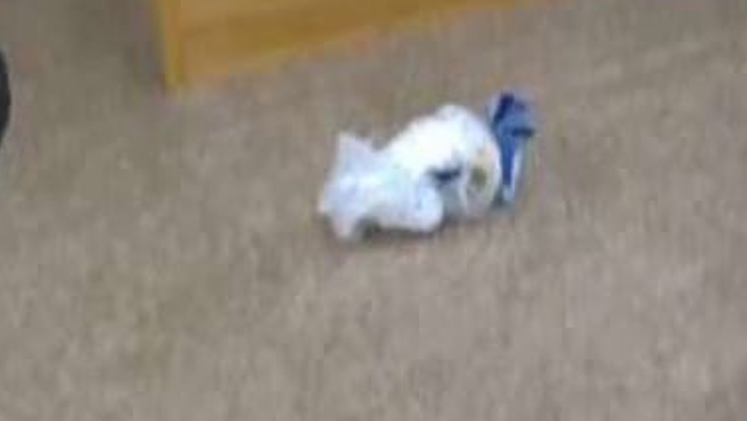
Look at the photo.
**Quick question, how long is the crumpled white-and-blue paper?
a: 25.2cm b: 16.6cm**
b

